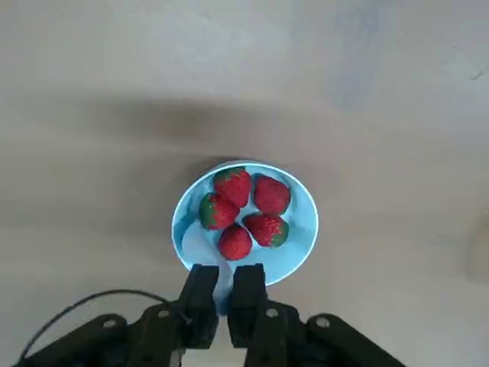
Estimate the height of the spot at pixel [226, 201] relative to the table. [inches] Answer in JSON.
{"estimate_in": 1.3}
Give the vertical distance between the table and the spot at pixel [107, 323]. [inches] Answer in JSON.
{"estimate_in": 7.0}
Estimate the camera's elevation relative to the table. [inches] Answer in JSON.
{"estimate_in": 10.1}
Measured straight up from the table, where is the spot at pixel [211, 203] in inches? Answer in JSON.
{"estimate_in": 1.2}
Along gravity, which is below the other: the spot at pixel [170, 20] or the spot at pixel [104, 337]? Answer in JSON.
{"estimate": "spot at pixel [170, 20]"}
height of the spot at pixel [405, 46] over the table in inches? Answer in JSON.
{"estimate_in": 0.0}
